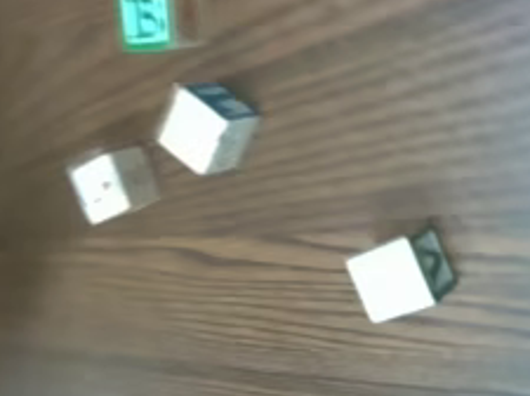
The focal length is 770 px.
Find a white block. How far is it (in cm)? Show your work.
Position in the image: (213, 121)
Endpoints: (167, 109), (245, 148)
Apparent span = √((245 − 167)² + (148 − 109)²) = 87 px
Physical span ≈ 4.1 cm
Depth = focal length × physical span / apparent span = 770 × 4.1 / 87 = 36.3 cm
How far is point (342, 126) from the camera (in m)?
0.344
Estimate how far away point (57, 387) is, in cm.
51.9
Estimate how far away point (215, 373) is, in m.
0.430
